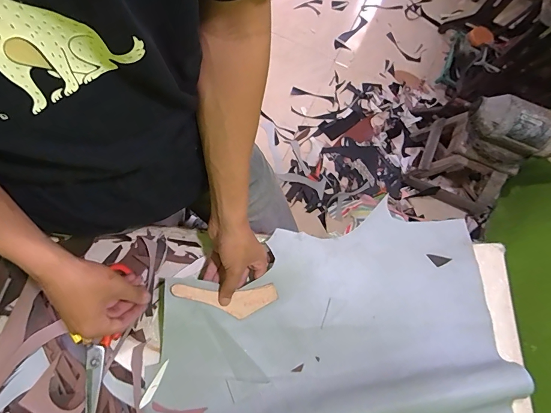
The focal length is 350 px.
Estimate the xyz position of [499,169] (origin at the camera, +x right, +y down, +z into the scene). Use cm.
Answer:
(64.5, -11.4, 110.2)

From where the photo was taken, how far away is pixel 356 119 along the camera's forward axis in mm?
1446

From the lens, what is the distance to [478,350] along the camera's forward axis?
538 millimetres

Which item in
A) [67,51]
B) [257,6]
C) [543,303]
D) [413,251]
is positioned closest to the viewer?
[67,51]

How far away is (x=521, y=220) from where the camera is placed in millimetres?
1243

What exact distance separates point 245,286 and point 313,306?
10.5 cm

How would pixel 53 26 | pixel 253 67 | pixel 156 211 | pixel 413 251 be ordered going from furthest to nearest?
pixel 413 251 > pixel 156 211 > pixel 253 67 > pixel 53 26

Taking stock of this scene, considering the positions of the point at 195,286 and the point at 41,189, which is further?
the point at 195,286

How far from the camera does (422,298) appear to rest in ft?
1.87

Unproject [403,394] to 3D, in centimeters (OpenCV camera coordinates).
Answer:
(16.1, 23.9, 50.3)

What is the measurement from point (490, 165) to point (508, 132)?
158 millimetres

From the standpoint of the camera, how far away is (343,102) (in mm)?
1465

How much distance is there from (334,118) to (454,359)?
1.07 meters

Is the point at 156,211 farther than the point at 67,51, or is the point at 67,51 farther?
the point at 156,211

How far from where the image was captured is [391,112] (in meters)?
1.45

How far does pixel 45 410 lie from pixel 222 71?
487mm

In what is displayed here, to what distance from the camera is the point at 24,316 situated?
48.6 cm

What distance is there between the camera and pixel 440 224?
0.61 metres

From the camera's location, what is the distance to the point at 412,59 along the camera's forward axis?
5.081 feet

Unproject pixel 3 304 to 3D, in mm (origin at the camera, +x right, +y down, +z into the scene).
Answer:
(-397, 142, 491)

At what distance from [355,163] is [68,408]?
1171 mm

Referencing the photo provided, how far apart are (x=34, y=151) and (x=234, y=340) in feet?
1.20

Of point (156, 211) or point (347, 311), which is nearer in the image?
point (156, 211)
